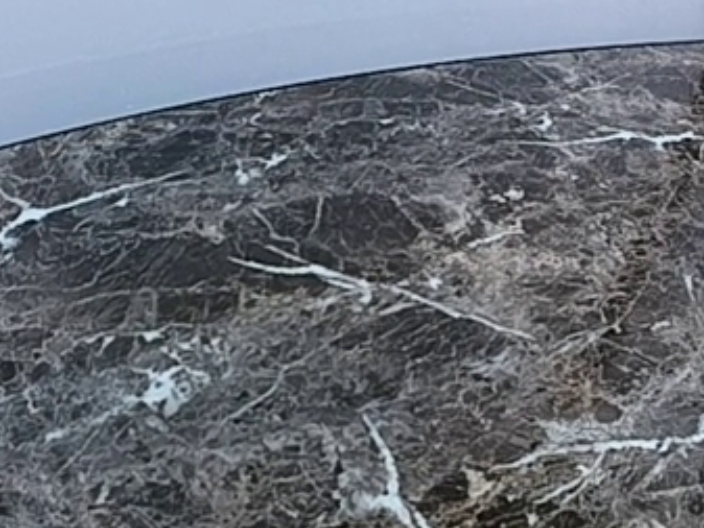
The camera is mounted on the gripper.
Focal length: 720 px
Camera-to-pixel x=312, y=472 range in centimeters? The camera is 30.4 cm from pixel x=312, y=472.
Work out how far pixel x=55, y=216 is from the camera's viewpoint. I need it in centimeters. About 41.0 cm from the camera.
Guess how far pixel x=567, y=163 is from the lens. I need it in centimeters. Roughly 50.4 cm.
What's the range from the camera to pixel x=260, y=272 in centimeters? Somewhere near 39.1 cm.
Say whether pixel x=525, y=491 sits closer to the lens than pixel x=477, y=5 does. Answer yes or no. yes
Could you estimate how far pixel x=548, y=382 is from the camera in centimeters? 35.4 cm, roughly.
